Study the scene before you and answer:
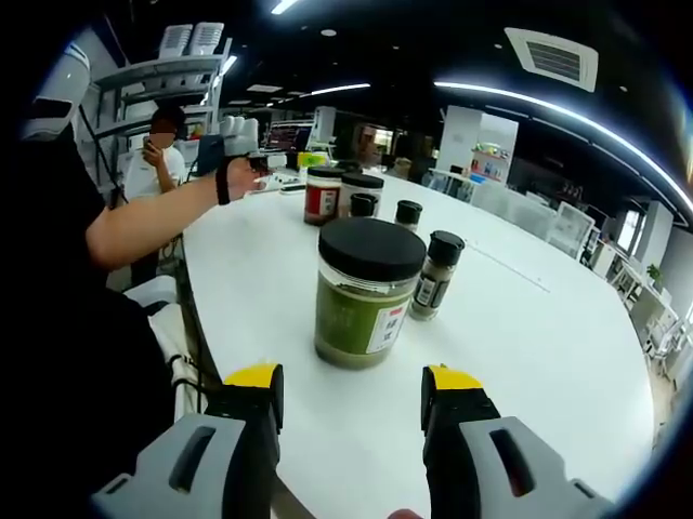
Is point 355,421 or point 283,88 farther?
point 283,88

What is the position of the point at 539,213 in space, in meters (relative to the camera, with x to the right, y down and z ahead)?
(0.921, -0.232, 0.819)

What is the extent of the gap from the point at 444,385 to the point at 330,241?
115 millimetres

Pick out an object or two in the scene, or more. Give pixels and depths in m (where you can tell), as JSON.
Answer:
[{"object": "small spice bottle", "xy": [433, 277], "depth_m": 0.240}, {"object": "green-filled jar", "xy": [371, 290], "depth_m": 0.151}, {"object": "seated person", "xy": [161, 140]}, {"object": "red-labelled jar", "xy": [322, 197], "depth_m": 0.454}]

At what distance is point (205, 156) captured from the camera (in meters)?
0.814

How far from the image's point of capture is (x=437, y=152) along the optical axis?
4748 mm

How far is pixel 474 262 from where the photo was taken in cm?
44.9

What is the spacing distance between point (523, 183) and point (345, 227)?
17.626ft

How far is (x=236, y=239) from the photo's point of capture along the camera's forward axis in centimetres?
39.2

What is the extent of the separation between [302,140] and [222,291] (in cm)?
73.0

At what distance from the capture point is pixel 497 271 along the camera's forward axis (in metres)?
0.424

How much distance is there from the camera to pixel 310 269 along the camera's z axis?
13.43 inches

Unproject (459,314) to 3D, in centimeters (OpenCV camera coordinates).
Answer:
(15.4, 7.6, 29.4)

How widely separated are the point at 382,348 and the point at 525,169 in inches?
214.19

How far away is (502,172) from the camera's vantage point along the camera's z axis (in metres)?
3.060

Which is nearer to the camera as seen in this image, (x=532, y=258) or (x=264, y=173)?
(x=264, y=173)

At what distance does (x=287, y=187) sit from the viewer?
702 mm

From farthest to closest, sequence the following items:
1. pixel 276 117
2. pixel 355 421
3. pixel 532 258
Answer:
pixel 276 117 → pixel 532 258 → pixel 355 421
